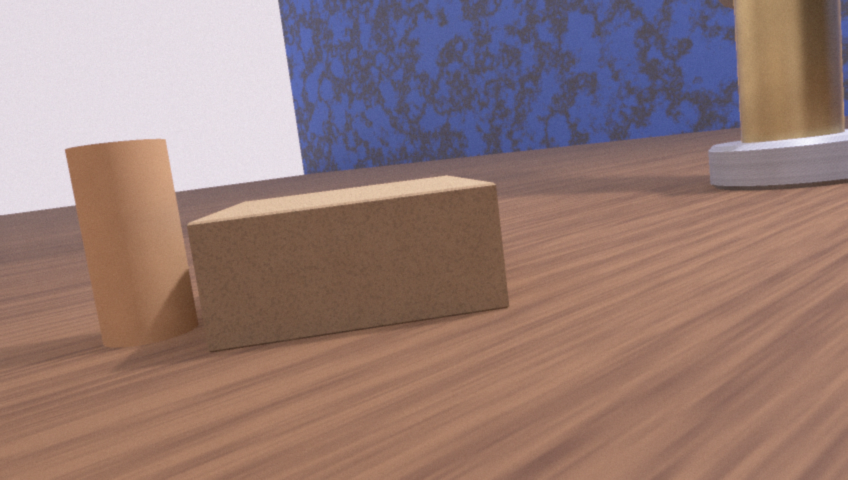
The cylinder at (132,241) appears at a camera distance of 24.3 cm.
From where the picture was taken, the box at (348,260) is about 22.5 cm away.
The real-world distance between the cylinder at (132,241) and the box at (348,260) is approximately 8.6 cm.
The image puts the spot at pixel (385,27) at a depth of 411.7 cm.
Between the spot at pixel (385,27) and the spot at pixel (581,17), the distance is 151.9 cm.
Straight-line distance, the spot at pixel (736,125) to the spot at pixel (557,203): 232.2 cm.
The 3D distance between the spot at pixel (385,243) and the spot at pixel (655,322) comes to 9.3 cm.
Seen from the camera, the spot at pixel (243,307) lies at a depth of 22.3 cm.
